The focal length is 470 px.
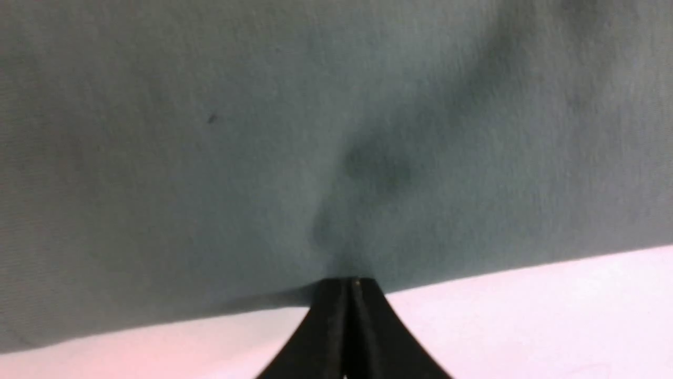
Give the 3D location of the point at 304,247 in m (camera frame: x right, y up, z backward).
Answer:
(-0.008, -0.013, -0.118)

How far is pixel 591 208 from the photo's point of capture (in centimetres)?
12.1

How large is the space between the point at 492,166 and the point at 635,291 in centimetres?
6.6

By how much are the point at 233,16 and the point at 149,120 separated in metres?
0.029

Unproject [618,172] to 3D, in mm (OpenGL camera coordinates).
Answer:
(68, 6, -116)

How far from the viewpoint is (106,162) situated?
10.6 cm

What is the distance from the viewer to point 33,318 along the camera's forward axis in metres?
0.115

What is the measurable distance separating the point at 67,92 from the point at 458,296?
10.8 cm

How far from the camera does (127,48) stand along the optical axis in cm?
9.8

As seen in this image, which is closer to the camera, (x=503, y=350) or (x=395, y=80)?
(x=395, y=80)

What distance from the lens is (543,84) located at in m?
0.105

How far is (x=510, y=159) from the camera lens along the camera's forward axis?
11.2 cm

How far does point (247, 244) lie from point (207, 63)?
43 mm

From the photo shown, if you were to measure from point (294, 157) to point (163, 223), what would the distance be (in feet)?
0.113

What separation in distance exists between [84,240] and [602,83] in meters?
0.122

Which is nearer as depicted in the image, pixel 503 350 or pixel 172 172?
pixel 172 172

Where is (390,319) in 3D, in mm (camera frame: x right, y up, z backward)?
(10, -24, -93)

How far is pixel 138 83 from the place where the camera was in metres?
0.101

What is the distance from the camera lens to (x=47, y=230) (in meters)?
0.109

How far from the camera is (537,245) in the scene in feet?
0.409
